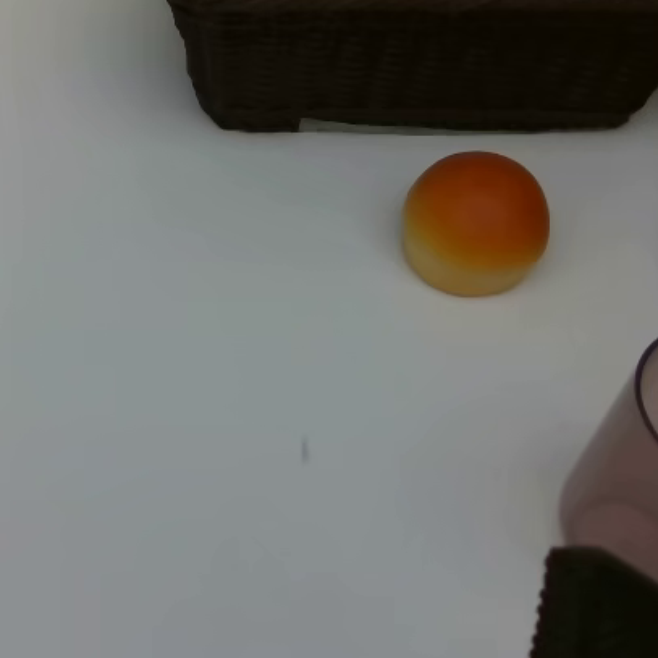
> If the picture were mirrored vertically, on which side of the peach at pixel (476, 220) would the cup at pixel (647, 455) show up, left or right?
A: right
B: left
A
> If the peach at pixel (476, 220) were pushed toward the right edge of the photo, would it get horizontally farther from the cup at pixel (647, 455)?
A: yes
B: no
B
